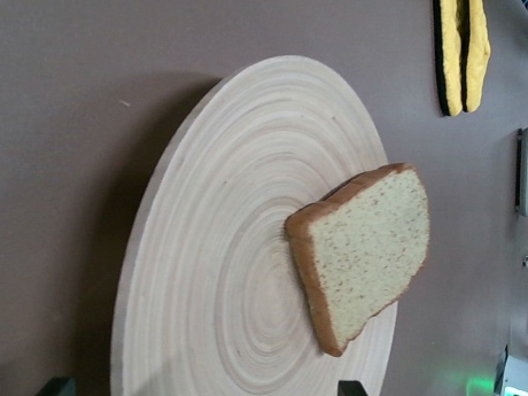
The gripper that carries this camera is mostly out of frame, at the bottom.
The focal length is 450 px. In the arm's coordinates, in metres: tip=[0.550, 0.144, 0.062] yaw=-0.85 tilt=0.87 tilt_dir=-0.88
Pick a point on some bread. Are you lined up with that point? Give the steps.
Bread: at (360, 239)
Where the gripper would land if it went straight down: (145, 362)
Error right in the image ≈ 0.199 m
Error up in the image ≈ 0.026 m
Image right, in the arm's axes = (cos(yaw), sin(yaw)) = (cos(-0.85), sin(-0.85)) = (0.660, -0.751)
Image up, in the arm's axes = (-sin(yaw), cos(yaw)) = (0.751, 0.660)
Move = error right · image right + error up · image up = 0.199 · (0.660, -0.751) + 0.026 · (0.751, 0.660) = (0.151, -0.132) m
Target = tip + move = (0.550, 0.144) + (0.151, -0.132) = (0.701, 0.012) m
Length of the move = √(0.151² + (-0.132)²) = 0.201 m
Lined up (within 0.02 m)? 0.201 ≥ 0.02, so no
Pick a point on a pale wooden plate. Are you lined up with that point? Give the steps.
Pale wooden plate: at (225, 381)
Where the gripper would land if it went straight down: (145, 362)
Error right in the image ≈ 0.072 m
Error up in the image ≈ -0.043 m
Image right, in the arm's axes = (cos(yaw), sin(yaw)) = (cos(-0.85), sin(-0.85)) = (0.660, -0.751)
Image up, in the arm's axes = (-sin(yaw), cos(yaw)) = (0.751, 0.660)
Move = error right · image right + error up · image up = 0.072 · (0.660, -0.751) + (-0.043) · (0.751, 0.660) = (0.015, -0.082) m
Target = tip + move = (0.550, 0.144) + (0.015, -0.082) = (0.565, 0.062) m
Length of the move = √(0.015² + (-0.082)²) = 0.083 m
Lined up (within 0.02 m)? 0.083 ≥ 0.02, so no
